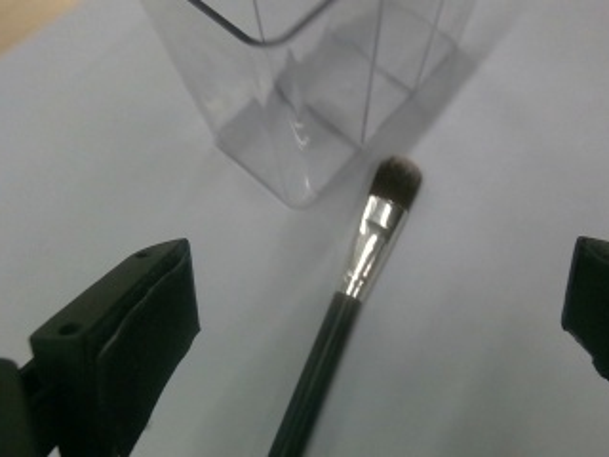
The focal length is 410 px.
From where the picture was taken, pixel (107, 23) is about 8.8 inches away.
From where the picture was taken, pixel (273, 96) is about 4.4 inches away.
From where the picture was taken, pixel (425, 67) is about 7.3 inches away.
